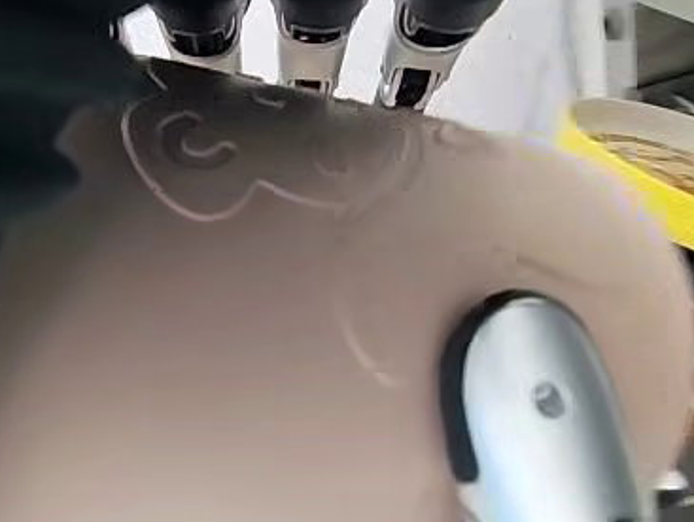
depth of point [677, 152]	44.2 cm
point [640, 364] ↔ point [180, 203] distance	9.9 cm
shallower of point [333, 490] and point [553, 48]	Point [333, 490]
